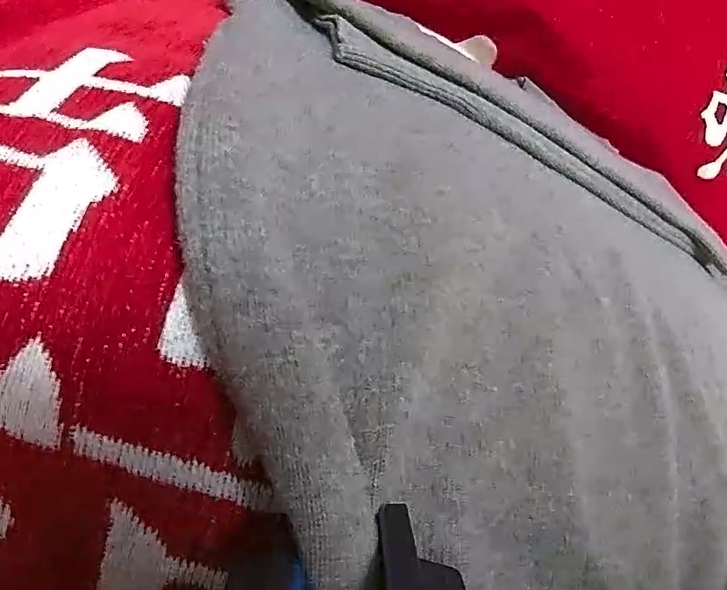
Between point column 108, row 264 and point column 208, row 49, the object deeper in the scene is point column 208, row 49.
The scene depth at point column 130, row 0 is 0.261 m.
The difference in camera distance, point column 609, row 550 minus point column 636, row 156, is -0.418 m.
